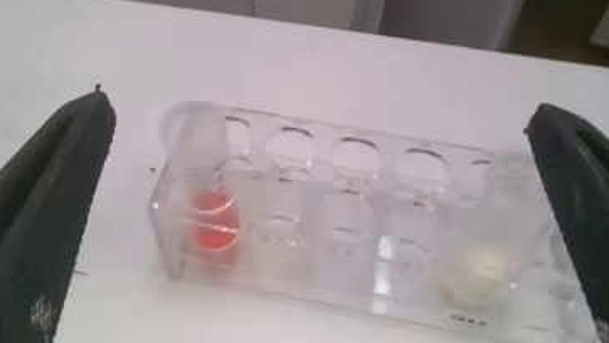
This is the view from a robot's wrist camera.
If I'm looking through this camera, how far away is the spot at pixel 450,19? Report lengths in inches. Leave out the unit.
45.0
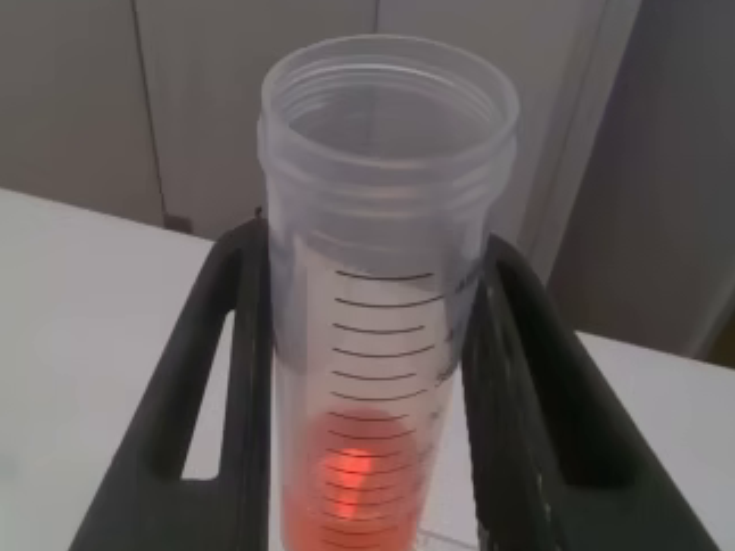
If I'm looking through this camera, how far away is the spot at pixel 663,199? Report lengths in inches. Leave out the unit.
40.7
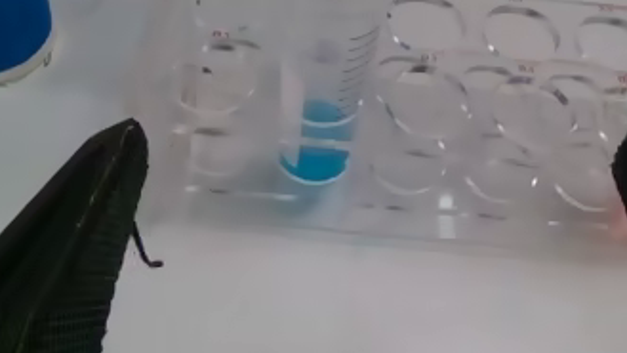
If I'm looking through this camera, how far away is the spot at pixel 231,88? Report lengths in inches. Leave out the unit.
8.3
